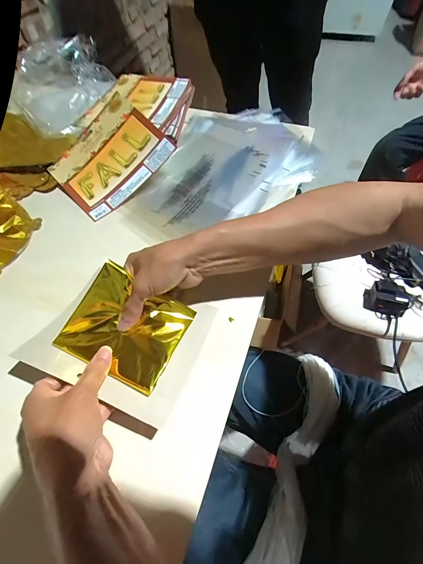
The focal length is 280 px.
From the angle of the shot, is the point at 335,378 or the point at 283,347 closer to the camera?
the point at 335,378

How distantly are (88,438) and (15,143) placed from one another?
56.3 centimetres

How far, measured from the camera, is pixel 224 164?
1.699 feet

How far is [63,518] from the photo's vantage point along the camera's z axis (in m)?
0.193

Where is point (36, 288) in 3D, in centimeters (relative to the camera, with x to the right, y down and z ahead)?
(-25.9, 0.9, 41.5)

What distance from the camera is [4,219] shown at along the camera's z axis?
0.470 meters

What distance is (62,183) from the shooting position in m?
0.512

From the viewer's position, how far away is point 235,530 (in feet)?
1.188

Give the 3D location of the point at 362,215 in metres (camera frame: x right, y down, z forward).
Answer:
(0.162, -0.072, 0.302)

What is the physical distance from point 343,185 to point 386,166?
1.035 m

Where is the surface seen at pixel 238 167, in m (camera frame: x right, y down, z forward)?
(0.049, -0.208, 0.510)

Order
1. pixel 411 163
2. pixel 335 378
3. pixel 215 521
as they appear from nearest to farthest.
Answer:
1. pixel 215 521
2. pixel 335 378
3. pixel 411 163

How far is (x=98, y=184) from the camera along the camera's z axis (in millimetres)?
499

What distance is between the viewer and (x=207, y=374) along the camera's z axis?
0.345 metres

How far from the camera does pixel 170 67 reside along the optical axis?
1.887m

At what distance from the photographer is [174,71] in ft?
6.223

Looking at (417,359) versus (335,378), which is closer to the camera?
(335,378)

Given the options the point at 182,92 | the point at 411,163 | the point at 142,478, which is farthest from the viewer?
the point at 411,163

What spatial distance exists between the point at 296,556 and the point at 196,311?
12.96 inches

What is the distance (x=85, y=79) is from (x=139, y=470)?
2.205 ft

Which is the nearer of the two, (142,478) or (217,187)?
(142,478)

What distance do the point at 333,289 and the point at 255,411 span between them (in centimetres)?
46.7

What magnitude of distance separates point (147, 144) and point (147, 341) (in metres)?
0.354
